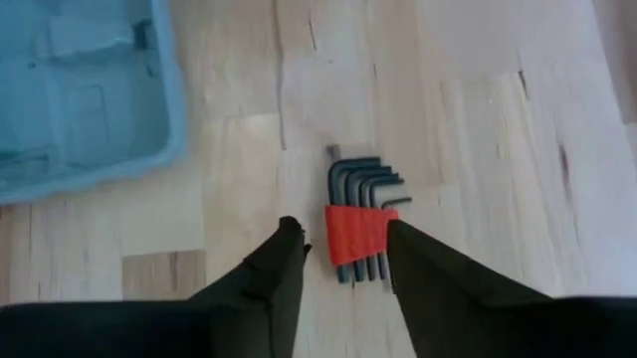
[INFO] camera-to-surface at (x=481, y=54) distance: 17.2 centimeters
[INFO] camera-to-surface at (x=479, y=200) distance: 16.1 centimeters
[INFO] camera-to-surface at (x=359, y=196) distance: 16.2 centimeters
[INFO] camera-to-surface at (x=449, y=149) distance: 16.5 centimeters
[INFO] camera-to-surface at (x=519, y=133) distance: 16.5 centimeters
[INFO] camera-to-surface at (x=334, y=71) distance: 17.4 centimeters
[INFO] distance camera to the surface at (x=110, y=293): 16.3 centimeters
